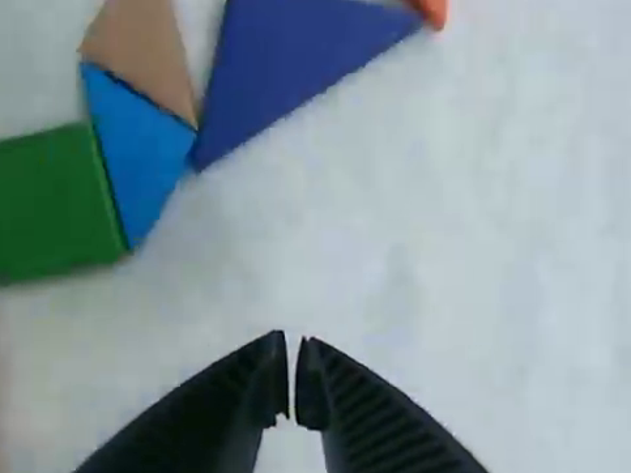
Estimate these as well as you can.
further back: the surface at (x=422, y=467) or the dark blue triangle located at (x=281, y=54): The dark blue triangle located at (x=281, y=54).
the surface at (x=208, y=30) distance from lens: 15.6 cm.
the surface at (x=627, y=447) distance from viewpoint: 17.1 cm.
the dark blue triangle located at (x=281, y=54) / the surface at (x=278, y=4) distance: 1.2 cm.
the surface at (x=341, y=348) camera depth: 16.5 cm.
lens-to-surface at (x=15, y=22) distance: 15.7 cm.
